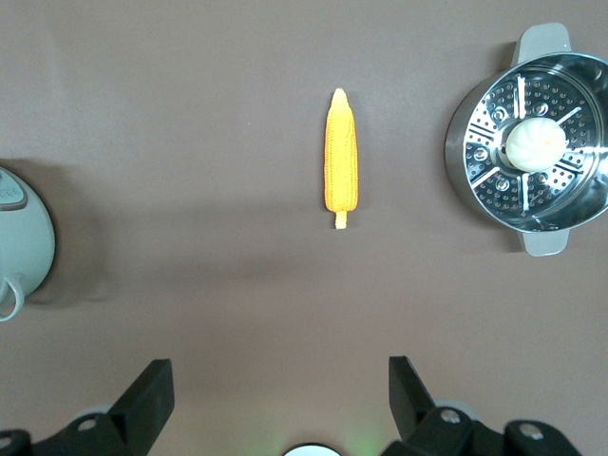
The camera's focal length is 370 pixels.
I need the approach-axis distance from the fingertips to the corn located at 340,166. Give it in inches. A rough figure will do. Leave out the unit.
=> 15
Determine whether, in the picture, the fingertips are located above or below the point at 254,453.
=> above
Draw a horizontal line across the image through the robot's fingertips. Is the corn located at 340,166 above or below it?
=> above
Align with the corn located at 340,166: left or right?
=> right
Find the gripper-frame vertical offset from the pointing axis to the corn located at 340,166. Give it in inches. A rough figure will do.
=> up by 4
